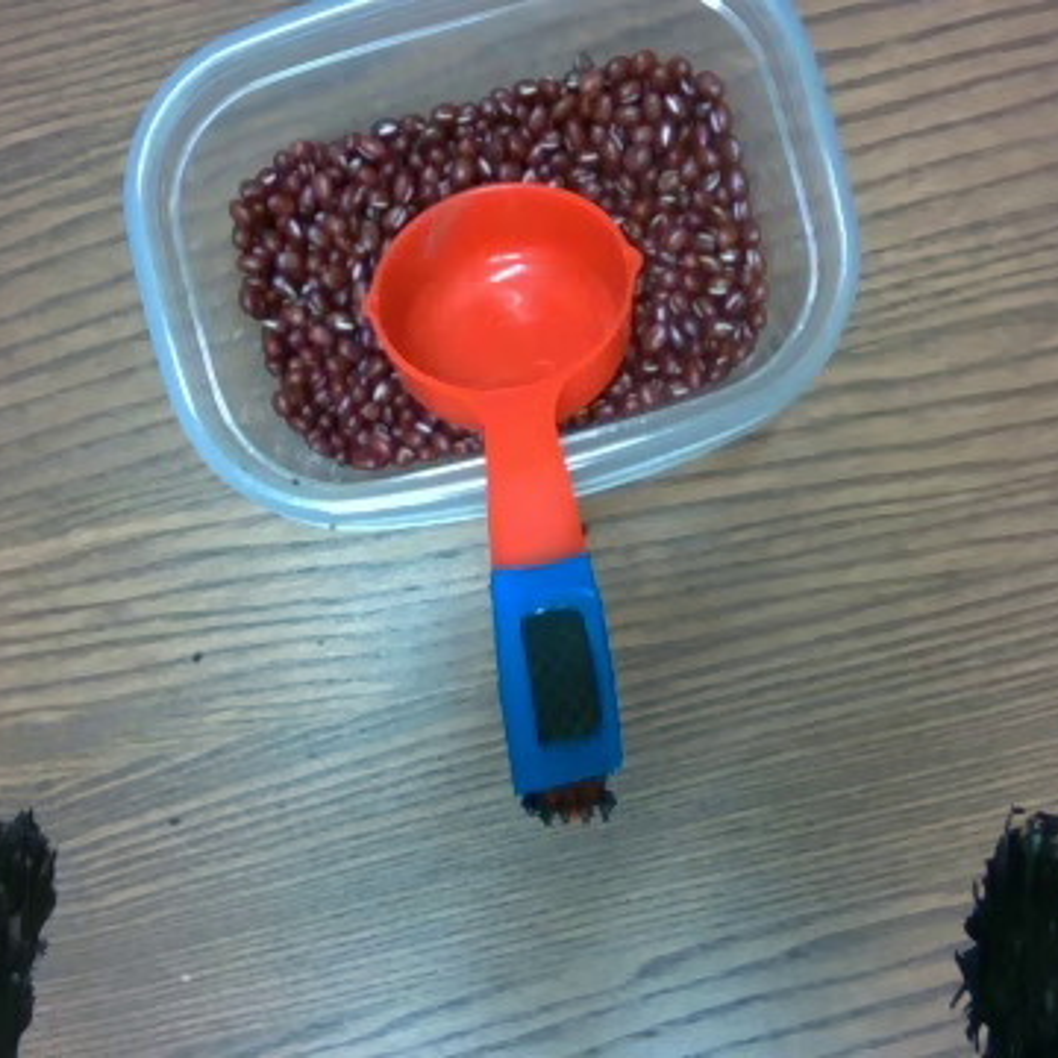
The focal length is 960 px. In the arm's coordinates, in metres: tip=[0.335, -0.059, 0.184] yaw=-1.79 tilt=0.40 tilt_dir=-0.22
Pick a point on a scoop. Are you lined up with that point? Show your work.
Scoop: at (504, 292)
Going straight down, the gripper lands at: (526, 684)
Offset right in the picture ~ -0.006 m
Offset up in the picture ~ 0.091 m
Picture right, in the arm's axes = (cos(yaw), sin(yaw)) = (cos(-1.79), sin(-1.79)) = (-0.217, -0.976)
Picture up, in the arm's axes = (-sin(yaw), cos(yaw)) = (0.976, -0.217)
Move = offset right * picture right + offset up * picture up = -0.006 * (-0.217, -0.976) + 0.091 * (0.976, -0.217) = (0.090, -0.014) m
Goal = tip + move = (0.335, -0.059) + (0.090, -0.014) = (0.425, -0.073) m
Distance to move = sqrt(0.090**2 + (-0.014)**2) = 0.091 m
Lined up (within 0.02 m)? 0.091 >= 0.02, so no
